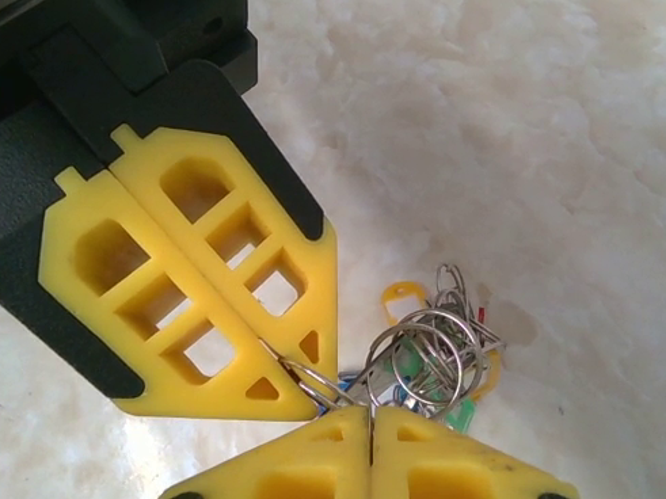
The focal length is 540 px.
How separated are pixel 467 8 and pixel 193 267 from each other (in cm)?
33.9

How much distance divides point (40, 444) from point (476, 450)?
27.7 centimetres

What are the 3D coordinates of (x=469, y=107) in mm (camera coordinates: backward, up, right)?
(-325, 89, 86)

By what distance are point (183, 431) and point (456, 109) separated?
23.9cm

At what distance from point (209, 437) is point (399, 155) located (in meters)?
0.19

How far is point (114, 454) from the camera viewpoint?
27.2cm

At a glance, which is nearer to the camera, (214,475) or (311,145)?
(214,475)

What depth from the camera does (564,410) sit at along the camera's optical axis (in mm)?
241

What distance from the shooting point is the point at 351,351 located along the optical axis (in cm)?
27.2

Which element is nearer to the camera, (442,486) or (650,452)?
(442,486)

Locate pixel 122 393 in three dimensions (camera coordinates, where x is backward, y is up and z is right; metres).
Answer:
(-0.096, -0.025, -0.037)

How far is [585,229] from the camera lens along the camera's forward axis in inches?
10.89

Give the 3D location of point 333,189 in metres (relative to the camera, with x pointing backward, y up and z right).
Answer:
(-0.317, 0.036, 0.000)

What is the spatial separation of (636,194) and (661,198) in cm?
1.3

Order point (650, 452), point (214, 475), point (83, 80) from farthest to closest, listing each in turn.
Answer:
point (650, 452) → point (83, 80) → point (214, 475)

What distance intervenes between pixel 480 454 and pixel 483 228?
22.8 centimetres

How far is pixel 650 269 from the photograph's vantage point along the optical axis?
26.1 centimetres

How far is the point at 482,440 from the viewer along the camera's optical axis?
24.2 centimetres

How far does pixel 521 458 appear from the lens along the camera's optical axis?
23.6 cm

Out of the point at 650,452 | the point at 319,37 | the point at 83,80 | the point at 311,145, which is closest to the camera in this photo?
the point at 83,80

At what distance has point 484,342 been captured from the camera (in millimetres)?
261

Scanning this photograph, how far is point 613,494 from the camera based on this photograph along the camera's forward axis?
0.730ft
